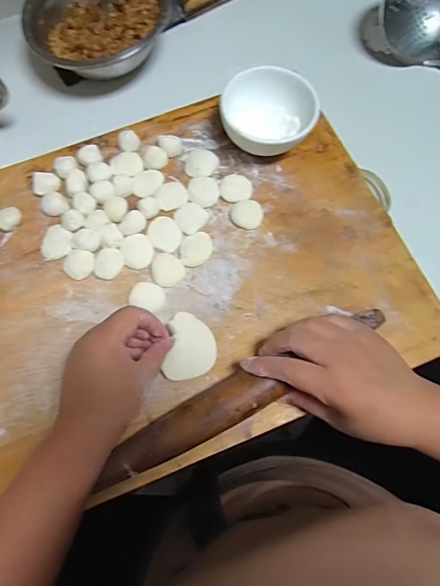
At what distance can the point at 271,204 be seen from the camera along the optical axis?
44.0 cm

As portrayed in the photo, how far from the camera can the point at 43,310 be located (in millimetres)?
396

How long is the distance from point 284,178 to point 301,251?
0.086 m

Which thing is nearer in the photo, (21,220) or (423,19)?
(21,220)

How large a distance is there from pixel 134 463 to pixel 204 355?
0.357 feet

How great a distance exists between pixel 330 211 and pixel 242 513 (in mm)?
300

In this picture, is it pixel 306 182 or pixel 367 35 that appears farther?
pixel 367 35

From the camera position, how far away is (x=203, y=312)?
0.406 metres

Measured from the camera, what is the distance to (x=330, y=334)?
0.345 metres

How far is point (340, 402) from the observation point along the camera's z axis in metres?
0.329

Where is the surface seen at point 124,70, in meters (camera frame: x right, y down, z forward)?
(-0.116, -0.269, 0.462)

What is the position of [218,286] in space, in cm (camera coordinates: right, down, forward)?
(-0.4, -0.8, 41.4)

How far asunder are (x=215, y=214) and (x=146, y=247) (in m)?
0.081

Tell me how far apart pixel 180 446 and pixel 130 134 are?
0.314 meters

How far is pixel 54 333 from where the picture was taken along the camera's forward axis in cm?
39.1

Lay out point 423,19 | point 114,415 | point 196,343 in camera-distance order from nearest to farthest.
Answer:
point 114,415 < point 196,343 < point 423,19

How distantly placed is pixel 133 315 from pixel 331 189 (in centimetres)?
25.9

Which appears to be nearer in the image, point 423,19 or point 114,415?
point 114,415

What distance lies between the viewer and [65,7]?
1.580 feet

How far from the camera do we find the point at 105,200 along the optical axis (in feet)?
1.365

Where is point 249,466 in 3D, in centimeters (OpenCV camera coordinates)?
(2.8, 18.2, 46.7)

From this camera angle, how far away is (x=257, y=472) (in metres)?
0.441

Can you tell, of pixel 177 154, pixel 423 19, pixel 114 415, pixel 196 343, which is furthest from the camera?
pixel 423 19
